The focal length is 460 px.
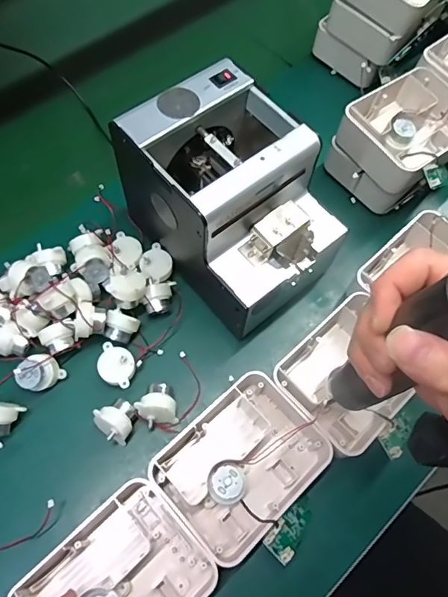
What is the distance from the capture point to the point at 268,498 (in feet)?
1.279

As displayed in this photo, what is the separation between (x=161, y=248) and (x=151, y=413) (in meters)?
0.162

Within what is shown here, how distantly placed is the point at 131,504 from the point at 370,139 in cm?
40.2

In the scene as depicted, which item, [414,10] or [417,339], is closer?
[417,339]

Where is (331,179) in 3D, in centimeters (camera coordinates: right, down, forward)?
(12.4, -13.8, 52.6)

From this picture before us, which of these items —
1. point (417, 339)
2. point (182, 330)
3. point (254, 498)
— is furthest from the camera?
point (182, 330)

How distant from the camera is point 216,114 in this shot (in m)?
0.415

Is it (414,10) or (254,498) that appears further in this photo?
(414,10)

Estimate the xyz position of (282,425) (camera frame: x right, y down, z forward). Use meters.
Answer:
(0.053, 0.115, 0.413)

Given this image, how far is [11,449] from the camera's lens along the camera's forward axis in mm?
396

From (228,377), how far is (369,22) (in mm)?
432

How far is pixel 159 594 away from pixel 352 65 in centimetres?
60.7

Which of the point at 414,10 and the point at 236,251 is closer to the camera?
the point at 236,251

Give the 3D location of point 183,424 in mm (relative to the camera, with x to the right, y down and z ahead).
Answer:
(-37, 115, 414)

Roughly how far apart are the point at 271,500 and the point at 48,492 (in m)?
0.192

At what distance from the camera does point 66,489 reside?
0.395 m

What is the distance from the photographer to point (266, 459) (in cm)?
40.2

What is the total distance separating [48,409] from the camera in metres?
0.410

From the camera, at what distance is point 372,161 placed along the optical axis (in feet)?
1.511

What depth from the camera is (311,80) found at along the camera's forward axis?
603 millimetres

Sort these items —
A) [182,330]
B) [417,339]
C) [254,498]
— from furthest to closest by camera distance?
[182,330] > [254,498] > [417,339]

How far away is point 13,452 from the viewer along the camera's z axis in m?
0.396

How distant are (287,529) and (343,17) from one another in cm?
55.4
